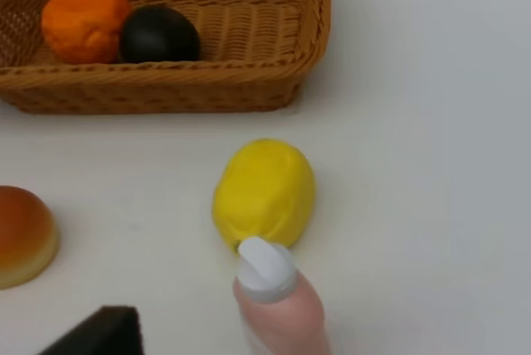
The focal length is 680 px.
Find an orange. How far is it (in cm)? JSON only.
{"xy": [83, 17], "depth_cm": 54.7}
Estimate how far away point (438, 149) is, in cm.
53.1
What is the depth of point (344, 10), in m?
0.65
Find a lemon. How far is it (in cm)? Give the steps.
Position in the image: (263, 198)
Endpoints: (214, 195), (314, 195)
Size in pixels = 314 - 214 = 100 px
Physical size: about 6.7 cm
Distance from the camera = focal length * physical size / size in pixels = 680 * 6.7 / 100 = 45.6 cm
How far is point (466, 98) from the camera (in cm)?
56.8
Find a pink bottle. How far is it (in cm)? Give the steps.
Position in the image: (281, 305)
Endpoints: (245, 331), (323, 310)
Size in pixels = sqrt((323 - 245)^2 + (331 - 310)^2) = 81 px
Physical size: about 4.3 cm
Distance from the camera = focal length * physical size / size in pixels = 680 * 4.3 / 81 = 36.1 cm
